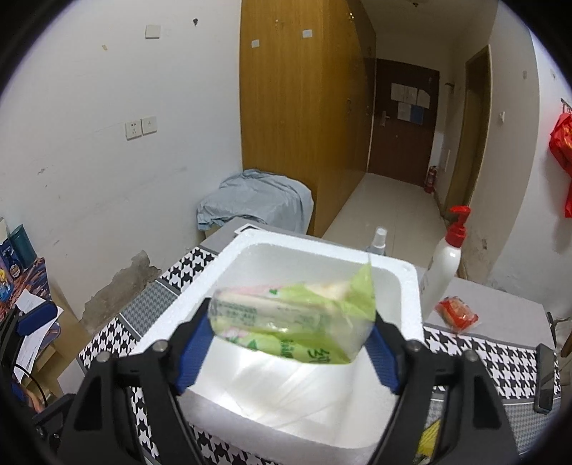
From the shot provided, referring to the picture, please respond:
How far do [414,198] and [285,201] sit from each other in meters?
2.375

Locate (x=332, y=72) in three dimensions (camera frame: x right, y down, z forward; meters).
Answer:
(0.294, -1.091, 1.063)

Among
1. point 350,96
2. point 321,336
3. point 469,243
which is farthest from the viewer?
point 350,96

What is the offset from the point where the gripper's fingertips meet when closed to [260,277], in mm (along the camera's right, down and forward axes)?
(-28, -2, 91)

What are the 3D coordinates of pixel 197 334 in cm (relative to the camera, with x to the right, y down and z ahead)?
(-3.9, 4.0, 8.4)

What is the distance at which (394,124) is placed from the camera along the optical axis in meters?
2.840

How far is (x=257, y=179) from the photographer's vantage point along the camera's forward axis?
56.53 inches

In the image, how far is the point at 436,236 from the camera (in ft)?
6.251

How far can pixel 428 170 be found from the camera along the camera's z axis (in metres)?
2.934

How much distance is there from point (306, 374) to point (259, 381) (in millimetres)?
55

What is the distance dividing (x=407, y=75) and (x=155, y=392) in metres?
3.959

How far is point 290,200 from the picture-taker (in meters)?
1.255

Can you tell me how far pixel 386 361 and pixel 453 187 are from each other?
2.856 metres

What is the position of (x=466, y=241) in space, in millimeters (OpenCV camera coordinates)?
(1528, -15, 1394)

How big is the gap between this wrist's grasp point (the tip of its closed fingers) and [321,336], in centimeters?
4.3

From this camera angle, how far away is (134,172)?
816 millimetres

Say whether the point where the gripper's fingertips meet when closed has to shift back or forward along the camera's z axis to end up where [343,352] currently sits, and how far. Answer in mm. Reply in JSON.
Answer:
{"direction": "back", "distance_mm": 41}

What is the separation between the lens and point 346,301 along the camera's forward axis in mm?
92

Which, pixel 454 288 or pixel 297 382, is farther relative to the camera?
pixel 454 288

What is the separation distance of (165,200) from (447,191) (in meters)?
2.888

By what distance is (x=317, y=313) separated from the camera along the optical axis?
0.091 m

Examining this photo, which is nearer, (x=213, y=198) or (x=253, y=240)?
(x=253, y=240)

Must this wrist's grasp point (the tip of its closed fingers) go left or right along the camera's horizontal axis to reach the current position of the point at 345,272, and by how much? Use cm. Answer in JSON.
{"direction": "right", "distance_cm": 5.1}

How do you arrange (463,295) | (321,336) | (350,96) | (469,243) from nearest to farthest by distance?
1. (321,336)
2. (463,295)
3. (469,243)
4. (350,96)

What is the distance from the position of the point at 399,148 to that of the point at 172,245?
3499 millimetres

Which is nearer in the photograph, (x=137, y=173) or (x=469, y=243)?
(x=137, y=173)

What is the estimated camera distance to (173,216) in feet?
3.699
